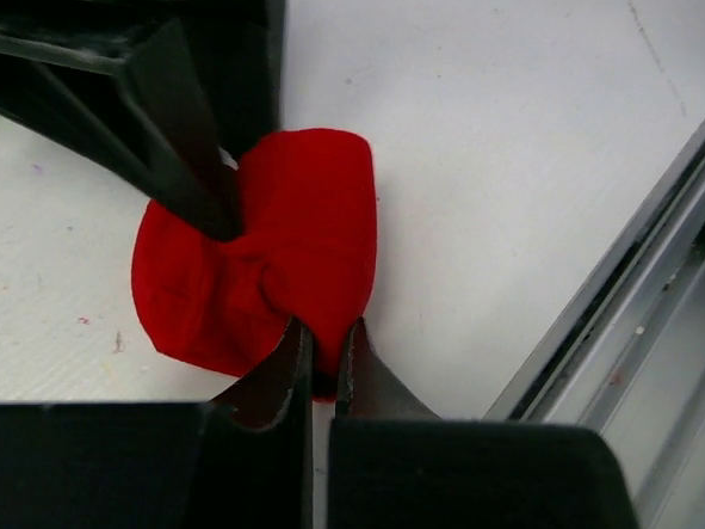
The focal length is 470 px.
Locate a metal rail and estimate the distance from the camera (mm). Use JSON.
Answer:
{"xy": [643, 338], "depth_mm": 186}

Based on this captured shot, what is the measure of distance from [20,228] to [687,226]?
0.915 feet

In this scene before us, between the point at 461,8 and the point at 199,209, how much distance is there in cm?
19.5

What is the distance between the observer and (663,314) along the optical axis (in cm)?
19.2

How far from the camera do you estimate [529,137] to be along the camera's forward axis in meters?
0.222

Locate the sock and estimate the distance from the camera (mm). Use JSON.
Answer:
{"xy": [273, 254], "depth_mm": 138}

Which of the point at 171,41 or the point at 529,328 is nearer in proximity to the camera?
the point at 171,41

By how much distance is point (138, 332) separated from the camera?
161mm

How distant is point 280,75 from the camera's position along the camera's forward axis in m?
0.161

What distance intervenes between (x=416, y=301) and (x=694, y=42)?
241 mm

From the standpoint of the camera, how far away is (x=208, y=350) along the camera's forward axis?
144 mm

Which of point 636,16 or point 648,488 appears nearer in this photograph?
point 648,488

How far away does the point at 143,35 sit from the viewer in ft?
0.314

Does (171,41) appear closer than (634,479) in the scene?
Yes

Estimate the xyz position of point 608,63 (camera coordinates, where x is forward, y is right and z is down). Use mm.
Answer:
(250, 139, -108)

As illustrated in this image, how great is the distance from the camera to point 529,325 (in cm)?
18.4

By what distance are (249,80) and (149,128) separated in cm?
6.1

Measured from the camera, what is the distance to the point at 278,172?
0.494ft

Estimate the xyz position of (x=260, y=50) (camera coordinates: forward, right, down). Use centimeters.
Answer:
(14.6, -2.9, -6.7)
